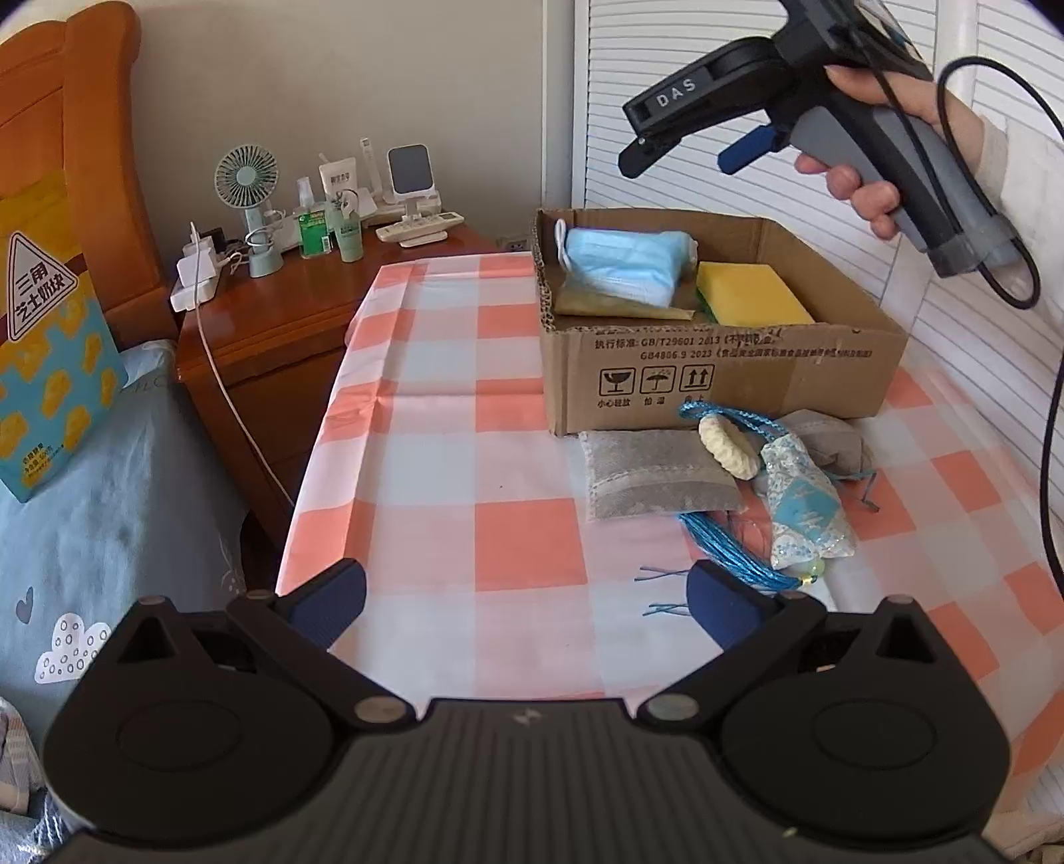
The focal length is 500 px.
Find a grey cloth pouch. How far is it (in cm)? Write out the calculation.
Pixel: (656, 469)
Edges: (588, 475), (720, 467)
Size in pixels = √((720 − 588)² + (475 − 467)²) = 132 px
True size ≈ 7.5 cm
Distance from the camera = focal length × true size ÷ size in pixels = 500 × 7.5 ÷ 132 = 28.4 cm
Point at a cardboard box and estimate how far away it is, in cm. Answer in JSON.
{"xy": [611, 373], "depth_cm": 26.6}
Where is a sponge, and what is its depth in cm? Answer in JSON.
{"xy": [744, 295], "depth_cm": 33.8}
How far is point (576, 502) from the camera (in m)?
0.267
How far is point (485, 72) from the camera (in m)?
0.773
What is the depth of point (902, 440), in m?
0.291
